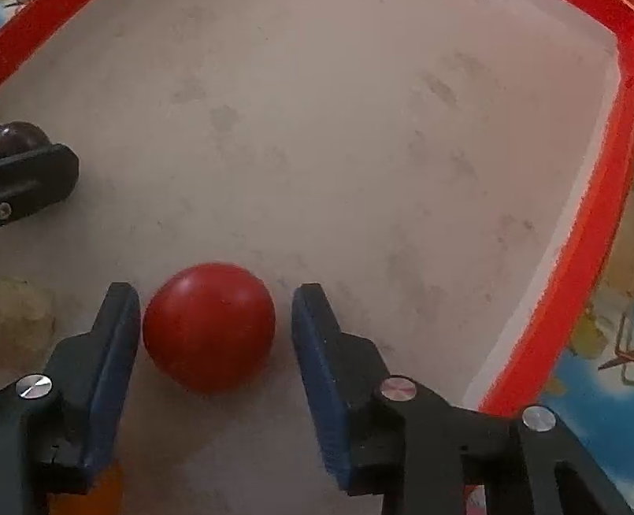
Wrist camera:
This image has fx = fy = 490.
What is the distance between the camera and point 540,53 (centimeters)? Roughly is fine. It's 16 cm away.
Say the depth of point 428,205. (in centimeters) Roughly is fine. Looks like 14 cm.
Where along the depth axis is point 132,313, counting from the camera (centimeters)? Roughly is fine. Maybe 11 cm.
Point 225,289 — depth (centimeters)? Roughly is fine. Looks like 11 cm.
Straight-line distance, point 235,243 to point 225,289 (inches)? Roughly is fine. It comes to 1 in.
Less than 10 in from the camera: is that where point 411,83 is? yes
